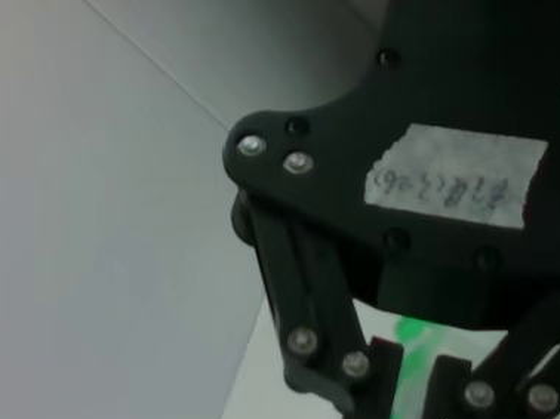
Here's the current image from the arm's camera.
Q: Range to the surface at (545, 256)? Use a full sentence.
A: The estimated depth of the surface at (545, 256) from the camera is 155 mm.
Q: Tell me the distance from the viewpoint to the surface at (122, 342). Use a full sentence.
A: The camera depth at the surface at (122, 342) is 595 mm.
Q: I need to know if the surface at (468, 252) is closer than 80 mm to the camera. (yes/no)
A: no
Q: What's the distance from my viewpoint to the surface at (323, 301)? Use a full sentence.
A: From where the picture was taken, the surface at (323, 301) is about 158 mm away.
Q: how far away is the surface at (209, 271) from the camera in this shot
Use a full sentence.
A: The distance between the camera and the surface at (209, 271) comes out to 704 mm.
Q: From the viewpoint of this shot, is the surface at (550, 11) under 420 mm away? (yes/no)
A: yes
Q: I need the actual distance from the surface at (323, 301) to the surface at (209, 271), not the on-screen one. Use a full sentence.
A: The direct distance between the surface at (323, 301) and the surface at (209, 271) works out to 550 mm.
